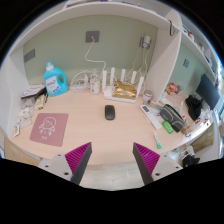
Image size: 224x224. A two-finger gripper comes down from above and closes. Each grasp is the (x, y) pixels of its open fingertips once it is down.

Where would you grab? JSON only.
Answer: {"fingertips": [[153, 142], [161, 140]]}

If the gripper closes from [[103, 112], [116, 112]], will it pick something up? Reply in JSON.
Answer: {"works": true}

